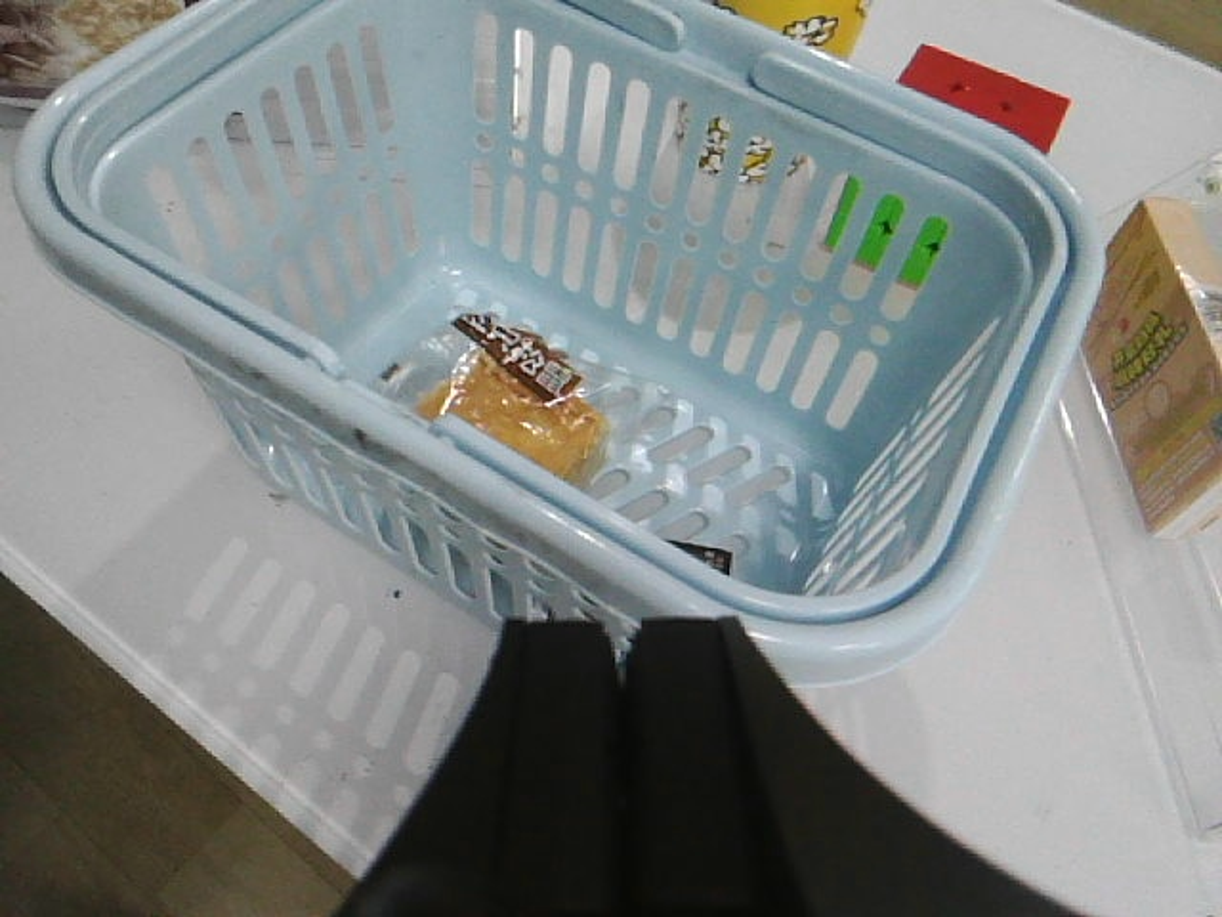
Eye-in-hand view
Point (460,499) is 17.7 centimeters above the tabletop.
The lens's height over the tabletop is 39.3 centimeters.
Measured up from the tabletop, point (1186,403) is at 6.2 centimeters.
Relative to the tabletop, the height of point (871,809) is 31.6 centimeters.
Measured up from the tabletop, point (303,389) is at 18.5 centimeters.
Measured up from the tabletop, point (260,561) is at 0.0 centimeters.
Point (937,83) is 8.9 centimeters above the tabletop.
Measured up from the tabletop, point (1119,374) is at 2.8 centimeters.
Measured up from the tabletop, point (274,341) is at 18.4 centimeters.
